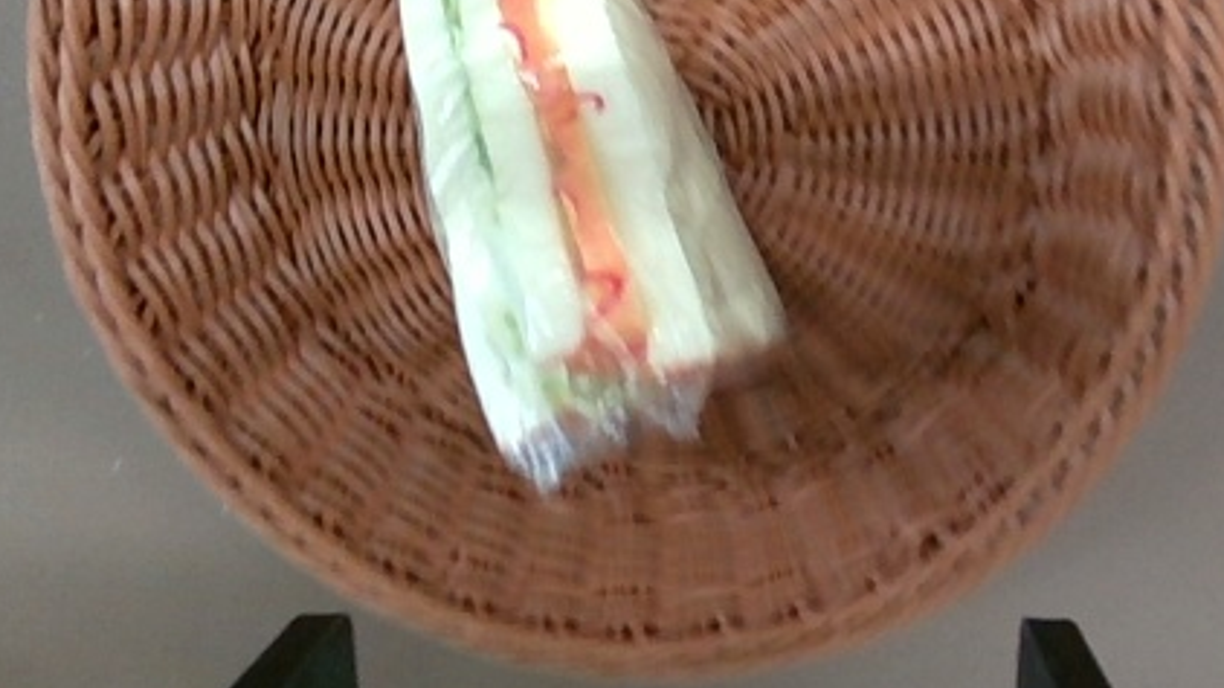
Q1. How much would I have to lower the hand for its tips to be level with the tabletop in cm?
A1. I'd estimate 18.4 cm.

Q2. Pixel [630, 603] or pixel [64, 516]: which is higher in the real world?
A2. It's pixel [630, 603].

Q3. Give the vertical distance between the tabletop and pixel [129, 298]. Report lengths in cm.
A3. Its height is 5.1 cm.

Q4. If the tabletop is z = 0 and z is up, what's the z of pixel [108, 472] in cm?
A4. It's 0.0 cm up.

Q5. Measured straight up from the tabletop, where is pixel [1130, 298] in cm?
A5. Its height is 5.3 cm.

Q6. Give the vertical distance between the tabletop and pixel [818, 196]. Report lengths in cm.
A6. It's 1.5 cm up.

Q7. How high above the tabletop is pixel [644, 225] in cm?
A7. It's 11.0 cm up.

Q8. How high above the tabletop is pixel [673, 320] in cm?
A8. Its height is 12.3 cm.

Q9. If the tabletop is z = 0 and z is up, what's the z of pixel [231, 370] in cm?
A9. It's 3.8 cm up.

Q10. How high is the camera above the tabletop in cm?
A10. The camera is at 32.5 cm.

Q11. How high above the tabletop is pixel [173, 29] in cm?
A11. It's 3.4 cm up.

